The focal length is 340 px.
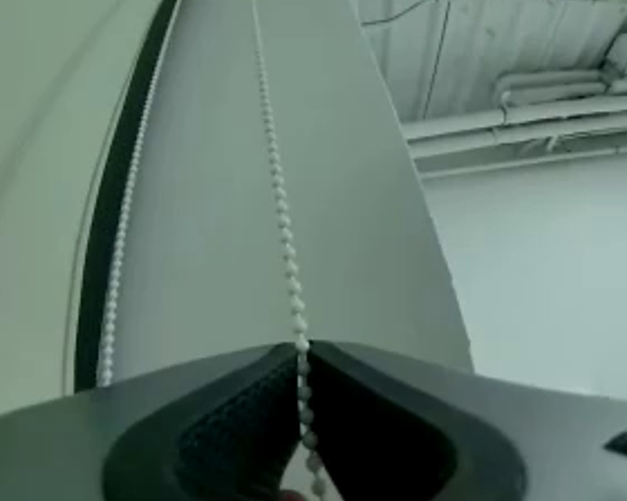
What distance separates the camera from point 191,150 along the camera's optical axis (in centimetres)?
27.0

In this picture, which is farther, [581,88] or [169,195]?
[581,88]

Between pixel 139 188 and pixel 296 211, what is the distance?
5.39 inches

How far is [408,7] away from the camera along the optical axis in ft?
4.311

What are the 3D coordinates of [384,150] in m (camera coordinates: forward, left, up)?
(0.245, -0.054, 0.074)

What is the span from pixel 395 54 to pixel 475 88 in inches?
26.49

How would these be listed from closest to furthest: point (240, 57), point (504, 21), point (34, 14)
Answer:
point (34, 14) < point (240, 57) < point (504, 21)

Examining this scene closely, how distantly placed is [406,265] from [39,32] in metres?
0.272

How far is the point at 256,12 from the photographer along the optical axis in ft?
1.126

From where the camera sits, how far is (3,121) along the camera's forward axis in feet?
0.419

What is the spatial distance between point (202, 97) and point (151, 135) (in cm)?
6.2

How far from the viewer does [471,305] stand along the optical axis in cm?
197.7

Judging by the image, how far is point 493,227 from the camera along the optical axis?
6.776 ft

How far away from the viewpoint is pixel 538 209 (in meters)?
2.050

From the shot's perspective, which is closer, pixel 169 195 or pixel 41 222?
pixel 41 222

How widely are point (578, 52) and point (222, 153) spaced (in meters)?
2.515

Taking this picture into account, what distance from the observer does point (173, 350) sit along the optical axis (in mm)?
213

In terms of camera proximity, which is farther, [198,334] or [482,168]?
[482,168]

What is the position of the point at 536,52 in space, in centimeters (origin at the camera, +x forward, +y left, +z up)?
(161.2, -138.1, 114.1)

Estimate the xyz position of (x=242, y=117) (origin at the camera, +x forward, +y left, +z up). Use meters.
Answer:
(0.279, 0.063, 0.117)

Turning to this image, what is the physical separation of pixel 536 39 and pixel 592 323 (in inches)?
70.01

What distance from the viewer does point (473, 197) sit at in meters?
2.125

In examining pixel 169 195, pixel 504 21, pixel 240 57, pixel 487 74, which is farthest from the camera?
pixel 487 74
